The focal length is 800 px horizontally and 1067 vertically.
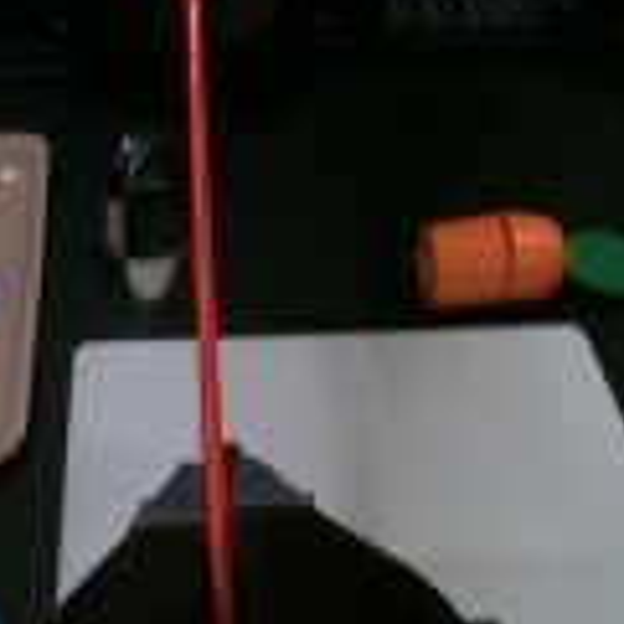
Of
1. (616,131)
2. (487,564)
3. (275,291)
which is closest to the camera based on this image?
(487,564)

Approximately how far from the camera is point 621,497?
0.425 m

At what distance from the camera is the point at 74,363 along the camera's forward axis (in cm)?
44.4

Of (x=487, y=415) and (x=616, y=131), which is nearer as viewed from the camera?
(x=487, y=415)

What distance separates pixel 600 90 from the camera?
29.07 inches

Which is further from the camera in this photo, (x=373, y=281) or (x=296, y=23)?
(x=296, y=23)

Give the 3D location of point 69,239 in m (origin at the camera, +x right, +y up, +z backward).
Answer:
(-0.164, 0.037, -0.523)

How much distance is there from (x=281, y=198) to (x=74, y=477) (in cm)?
25.2

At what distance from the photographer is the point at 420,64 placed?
2.359ft

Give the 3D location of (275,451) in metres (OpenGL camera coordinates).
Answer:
(-0.020, -0.056, -0.423)

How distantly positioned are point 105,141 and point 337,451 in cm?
29.9

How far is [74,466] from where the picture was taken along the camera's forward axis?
15.62 inches

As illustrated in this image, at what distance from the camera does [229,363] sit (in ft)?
1.522

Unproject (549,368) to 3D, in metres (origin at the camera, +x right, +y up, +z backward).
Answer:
(0.134, -0.025, -0.481)

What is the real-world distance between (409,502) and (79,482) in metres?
0.167

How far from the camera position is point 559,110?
71.0 cm

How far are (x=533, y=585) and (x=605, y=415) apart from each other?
0.111 metres

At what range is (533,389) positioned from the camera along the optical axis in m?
0.470

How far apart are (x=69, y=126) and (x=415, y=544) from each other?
1.274ft

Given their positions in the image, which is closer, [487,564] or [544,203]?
[487,564]

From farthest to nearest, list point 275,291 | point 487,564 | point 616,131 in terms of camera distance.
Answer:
point 616,131 → point 275,291 → point 487,564

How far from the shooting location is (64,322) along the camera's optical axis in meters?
0.468

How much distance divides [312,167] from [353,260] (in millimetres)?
100
